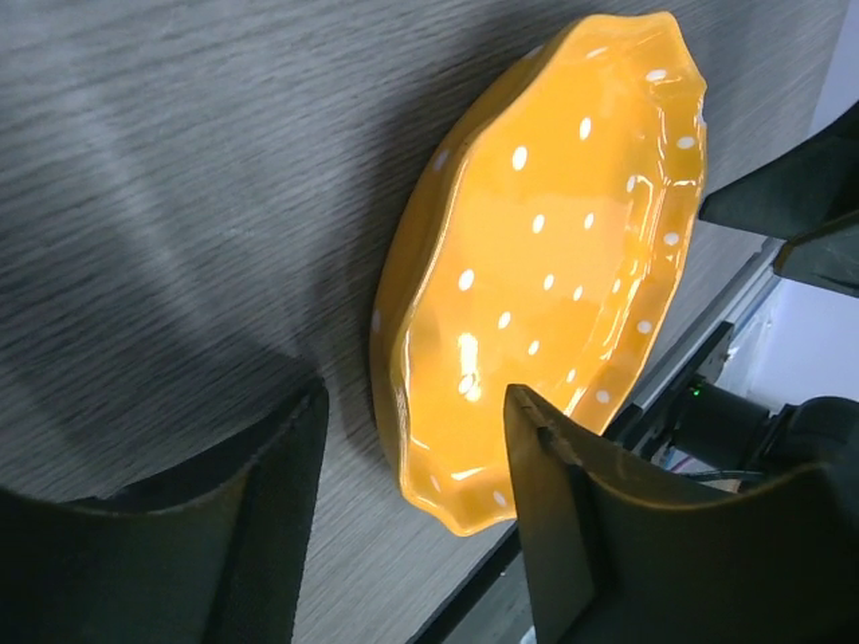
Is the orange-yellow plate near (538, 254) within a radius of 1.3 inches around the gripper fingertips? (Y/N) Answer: N.
